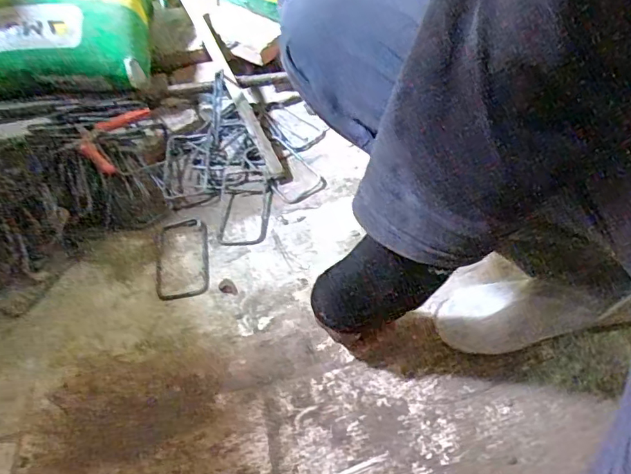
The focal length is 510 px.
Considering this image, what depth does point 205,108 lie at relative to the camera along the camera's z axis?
96.6 centimetres

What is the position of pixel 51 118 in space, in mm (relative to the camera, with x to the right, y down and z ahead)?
(-452, -202, 867)

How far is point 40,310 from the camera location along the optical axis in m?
0.724

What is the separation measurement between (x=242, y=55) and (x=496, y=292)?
0.648m

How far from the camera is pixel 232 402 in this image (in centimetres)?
62.1

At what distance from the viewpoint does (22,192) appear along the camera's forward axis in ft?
2.568

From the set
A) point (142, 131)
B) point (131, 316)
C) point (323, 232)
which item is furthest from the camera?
point (142, 131)

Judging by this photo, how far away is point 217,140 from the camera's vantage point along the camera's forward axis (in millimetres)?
925

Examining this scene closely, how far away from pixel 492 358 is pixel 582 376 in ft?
0.336

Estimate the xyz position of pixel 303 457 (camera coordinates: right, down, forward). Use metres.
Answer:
(-0.014, 0.251, 0.576)

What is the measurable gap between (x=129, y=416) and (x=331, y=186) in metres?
0.461

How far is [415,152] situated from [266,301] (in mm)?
422

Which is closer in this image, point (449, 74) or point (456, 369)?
point (449, 74)

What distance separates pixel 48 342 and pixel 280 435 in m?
0.348

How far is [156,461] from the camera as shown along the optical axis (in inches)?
22.90

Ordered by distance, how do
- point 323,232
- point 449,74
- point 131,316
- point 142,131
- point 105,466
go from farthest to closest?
point 142,131
point 323,232
point 131,316
point 105,466
point 449,74

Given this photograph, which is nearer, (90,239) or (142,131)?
(90,239)

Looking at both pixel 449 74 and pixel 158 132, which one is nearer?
pixel 449 74

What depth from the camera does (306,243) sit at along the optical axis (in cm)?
77.8

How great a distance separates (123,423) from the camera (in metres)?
0.616

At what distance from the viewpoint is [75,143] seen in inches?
32.10

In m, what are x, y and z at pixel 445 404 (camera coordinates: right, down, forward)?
(0.155, 0.199, 0.603)

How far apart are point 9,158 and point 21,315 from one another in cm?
26.9
